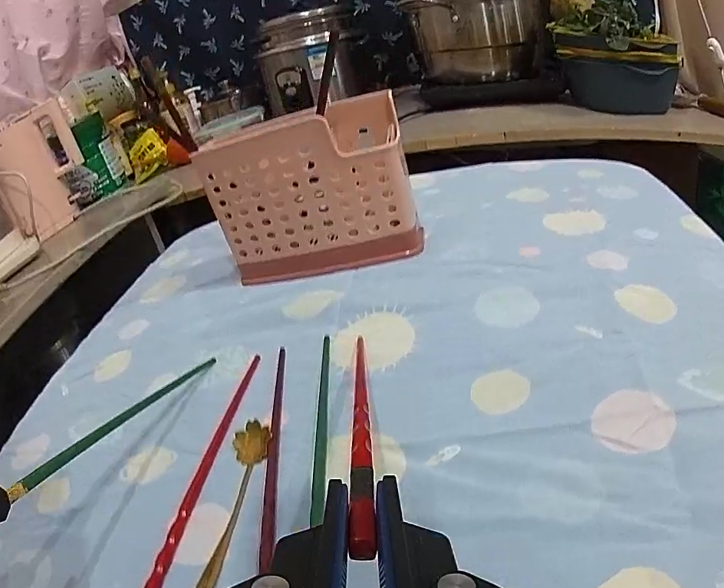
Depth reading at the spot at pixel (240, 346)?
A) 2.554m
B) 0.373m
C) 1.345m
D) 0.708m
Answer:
B) 0.373m
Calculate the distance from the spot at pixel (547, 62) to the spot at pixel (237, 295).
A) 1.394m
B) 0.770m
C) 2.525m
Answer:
B) 0.770m
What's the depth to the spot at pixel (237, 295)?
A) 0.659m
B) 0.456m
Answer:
B) 0.456m
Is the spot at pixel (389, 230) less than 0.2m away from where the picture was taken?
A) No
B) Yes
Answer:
A) No
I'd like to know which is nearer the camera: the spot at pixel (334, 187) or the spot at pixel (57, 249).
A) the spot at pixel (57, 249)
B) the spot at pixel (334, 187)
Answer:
B) the spot at pixel (334, 187)
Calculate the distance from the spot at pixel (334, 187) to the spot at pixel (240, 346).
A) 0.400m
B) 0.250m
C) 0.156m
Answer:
C) 0.156m
